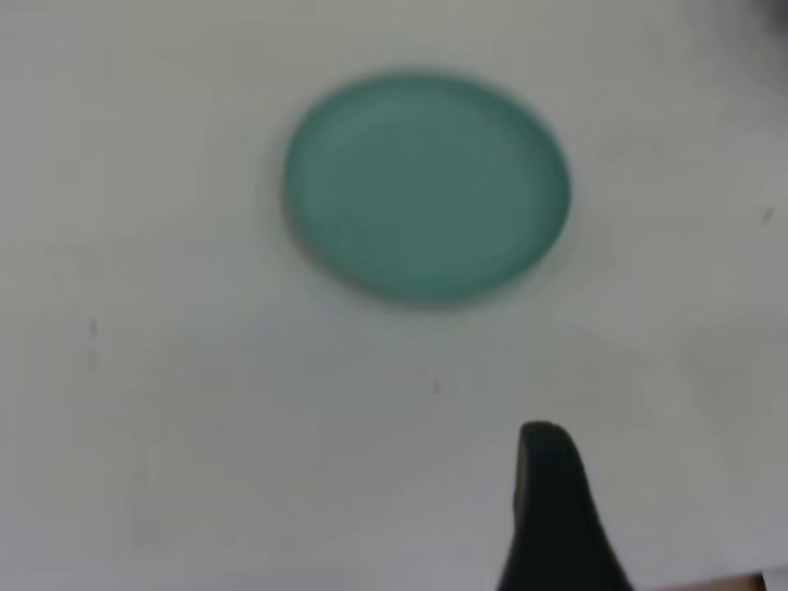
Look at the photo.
The breadth of the green plate is about 19.5 cm.
From the lens, the green plate is about 53.3 cm away.
